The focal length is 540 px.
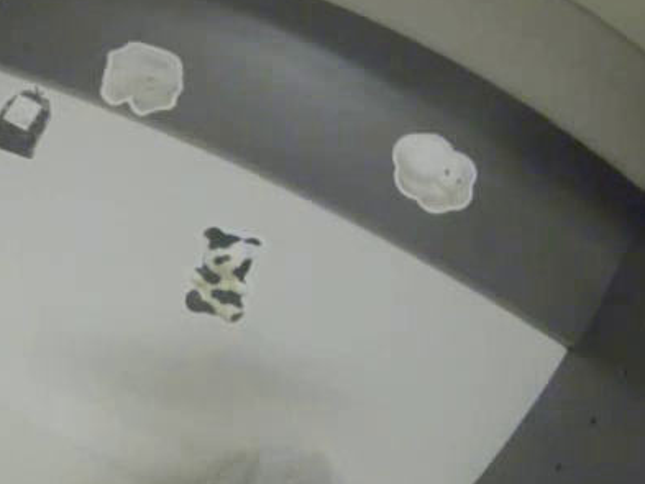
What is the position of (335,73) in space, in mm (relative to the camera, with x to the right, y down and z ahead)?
(11, -106, 277)

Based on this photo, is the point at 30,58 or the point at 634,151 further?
the point at 634,151

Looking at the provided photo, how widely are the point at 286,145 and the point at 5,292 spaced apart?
18.7 centimetres

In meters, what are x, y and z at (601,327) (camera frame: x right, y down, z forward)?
(0.168, 0.048, 0.279)

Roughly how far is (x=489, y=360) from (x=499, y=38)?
0.216 meters

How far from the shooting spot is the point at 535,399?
29.5 cm

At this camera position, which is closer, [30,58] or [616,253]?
[30,58]

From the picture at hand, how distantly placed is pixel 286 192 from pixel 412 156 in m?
0.073

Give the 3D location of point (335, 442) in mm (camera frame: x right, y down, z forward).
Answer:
(11, 131, 286)

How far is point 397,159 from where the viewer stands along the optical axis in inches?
11.13

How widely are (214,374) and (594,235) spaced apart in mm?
249

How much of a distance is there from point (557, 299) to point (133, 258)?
24.7 cm

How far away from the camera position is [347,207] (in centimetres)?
28.1

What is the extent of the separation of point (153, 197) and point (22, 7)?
165 millimetres

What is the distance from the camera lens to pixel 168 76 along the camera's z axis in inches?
10.55

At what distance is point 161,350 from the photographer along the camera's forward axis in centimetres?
27.5

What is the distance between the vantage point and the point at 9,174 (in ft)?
0.861

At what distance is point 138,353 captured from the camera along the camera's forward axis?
0.897 ft

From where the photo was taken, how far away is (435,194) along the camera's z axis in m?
0.286

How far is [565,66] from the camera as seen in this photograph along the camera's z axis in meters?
0.292
